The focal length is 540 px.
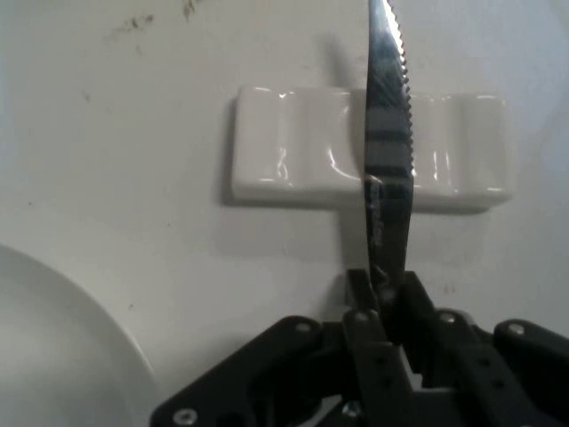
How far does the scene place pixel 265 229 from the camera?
20.6 cm

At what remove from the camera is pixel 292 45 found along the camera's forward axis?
217 mm

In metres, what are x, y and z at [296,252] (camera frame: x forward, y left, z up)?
(0.206, -0.004, -0.015)

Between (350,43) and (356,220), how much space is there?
72mm

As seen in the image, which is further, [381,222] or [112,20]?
[112,20]

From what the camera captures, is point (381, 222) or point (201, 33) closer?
point (381, 222)

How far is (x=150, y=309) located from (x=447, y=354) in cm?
11.7

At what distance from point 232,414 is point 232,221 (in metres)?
0.110

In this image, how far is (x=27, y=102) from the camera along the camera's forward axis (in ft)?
0.684

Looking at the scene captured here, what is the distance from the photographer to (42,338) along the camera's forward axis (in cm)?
18.8

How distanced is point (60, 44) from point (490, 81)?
17.1 centimetres

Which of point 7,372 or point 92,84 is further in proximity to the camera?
point 92,84

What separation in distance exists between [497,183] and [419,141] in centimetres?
3.1

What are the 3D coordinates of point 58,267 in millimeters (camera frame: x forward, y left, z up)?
(201, 84, -20)

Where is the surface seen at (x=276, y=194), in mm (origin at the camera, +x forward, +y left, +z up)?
(195, 3, 7)

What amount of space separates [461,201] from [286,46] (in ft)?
0.300

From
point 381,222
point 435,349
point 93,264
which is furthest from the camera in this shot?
point 93,264

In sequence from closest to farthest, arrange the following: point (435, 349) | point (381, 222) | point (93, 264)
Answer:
point (435, 349)
point (381, 222)
point (93, 264)

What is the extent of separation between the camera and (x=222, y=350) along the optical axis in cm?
19.9

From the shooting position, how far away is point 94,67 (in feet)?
0.694

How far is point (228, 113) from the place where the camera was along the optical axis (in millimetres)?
212

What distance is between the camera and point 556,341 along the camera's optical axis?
13.0 cm

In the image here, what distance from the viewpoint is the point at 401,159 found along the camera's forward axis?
185 mm
